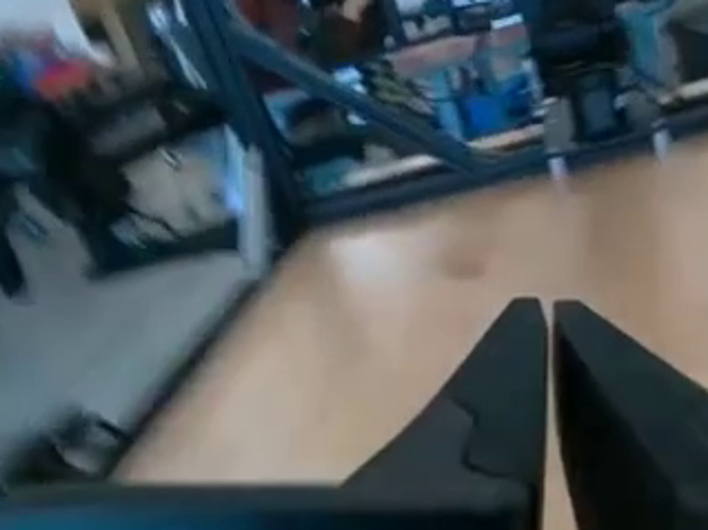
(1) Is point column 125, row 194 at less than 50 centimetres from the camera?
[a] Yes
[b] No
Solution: [b] No
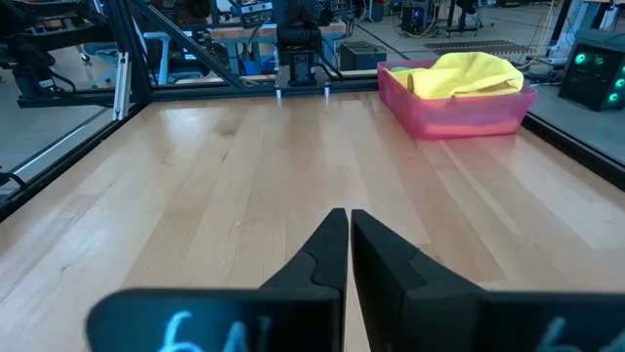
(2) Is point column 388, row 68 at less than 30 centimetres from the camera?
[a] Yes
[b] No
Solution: [b] No
